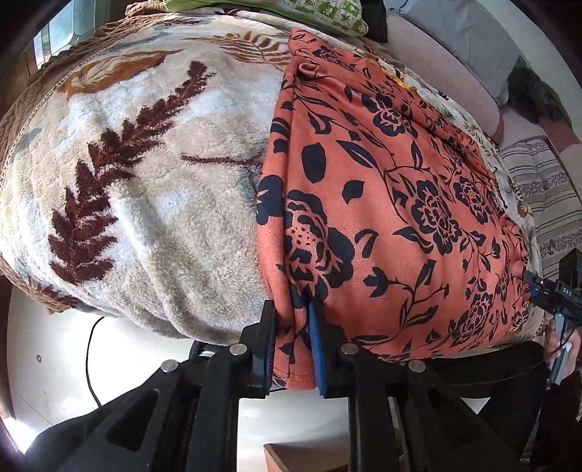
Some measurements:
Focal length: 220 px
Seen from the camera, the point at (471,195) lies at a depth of 199 millimetres.
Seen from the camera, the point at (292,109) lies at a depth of 138 millimetres.
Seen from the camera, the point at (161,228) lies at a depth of 105 millimetres.
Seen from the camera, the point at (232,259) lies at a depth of 117 millimetres.
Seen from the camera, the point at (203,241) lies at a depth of 113 millimetres.
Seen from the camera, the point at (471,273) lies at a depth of 167 millimetres.
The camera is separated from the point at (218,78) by 135 millimetres.
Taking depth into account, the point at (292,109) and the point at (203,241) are 111 millimetres apart.
